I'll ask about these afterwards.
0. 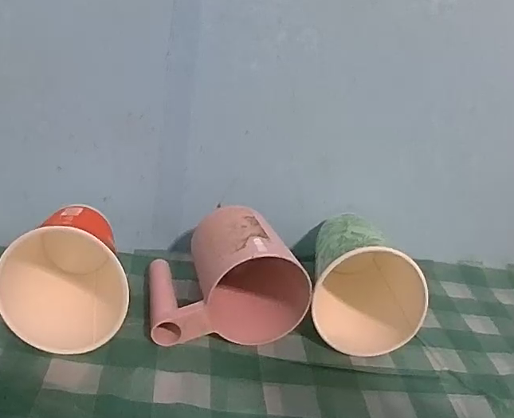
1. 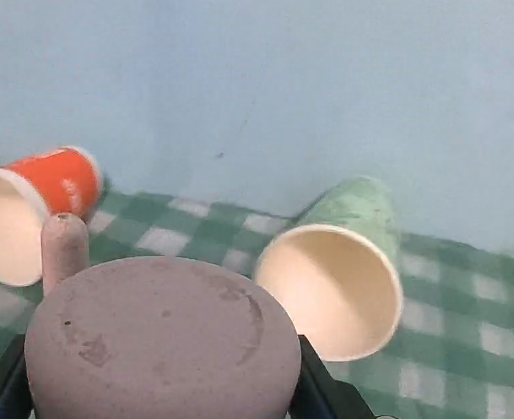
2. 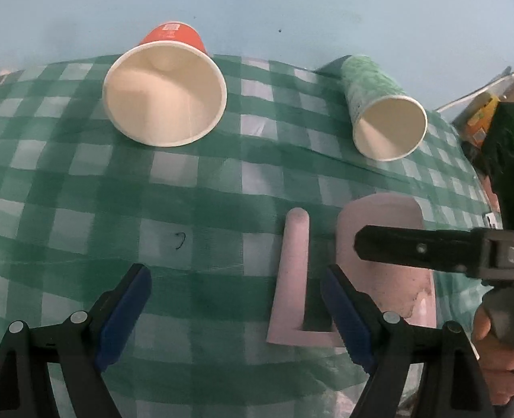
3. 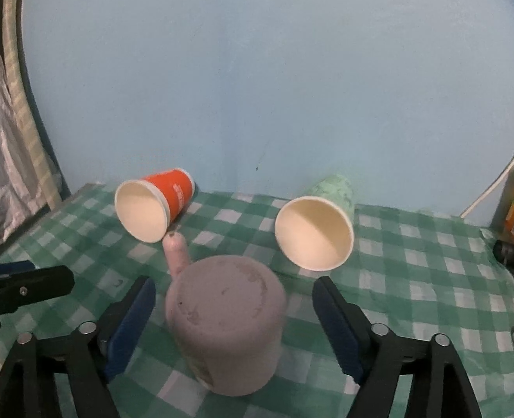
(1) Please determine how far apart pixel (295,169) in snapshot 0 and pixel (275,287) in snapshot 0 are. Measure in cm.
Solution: approximately 12.4 cm
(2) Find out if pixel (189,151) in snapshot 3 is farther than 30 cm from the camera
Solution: yes
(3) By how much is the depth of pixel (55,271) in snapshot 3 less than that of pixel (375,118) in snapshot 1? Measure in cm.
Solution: 21.4 cm
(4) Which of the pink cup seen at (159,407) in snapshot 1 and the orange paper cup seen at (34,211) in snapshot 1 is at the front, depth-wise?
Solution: the pink cup
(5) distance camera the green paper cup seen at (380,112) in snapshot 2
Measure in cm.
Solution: approximately 24.6 cm
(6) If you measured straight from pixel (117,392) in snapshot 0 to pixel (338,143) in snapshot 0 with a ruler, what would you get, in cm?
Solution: approximately 28.4 cm
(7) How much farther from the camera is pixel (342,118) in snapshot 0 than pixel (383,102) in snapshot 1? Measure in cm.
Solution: 12.5 cm
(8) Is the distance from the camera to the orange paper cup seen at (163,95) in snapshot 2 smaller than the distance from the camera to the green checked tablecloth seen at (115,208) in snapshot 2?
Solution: no
